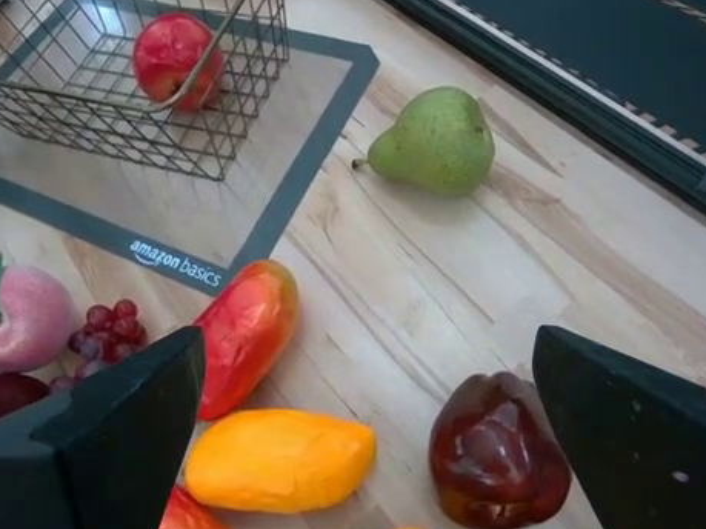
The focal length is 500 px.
1. Which of pixel (211, 329) and pixel (180, 243) is the camera farther from?
Pixel (180, 243).
2. Which of pixel (260, 322) and pixel (426, 19) is the camera farther from?
Pixel (426, 19).
3. Which of pixel (574, 123) and pixel (417, 471) is the camera farther from?
Pixel (574, 123).
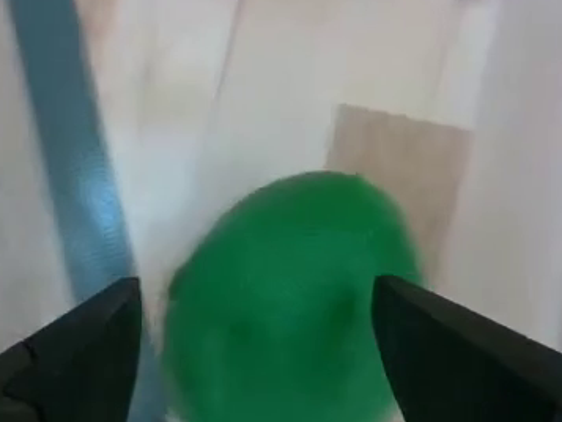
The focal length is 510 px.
4. Which of pixel (447, 150) and pixel (279, 351) is the camera farther from?
Pixel (447, 150).
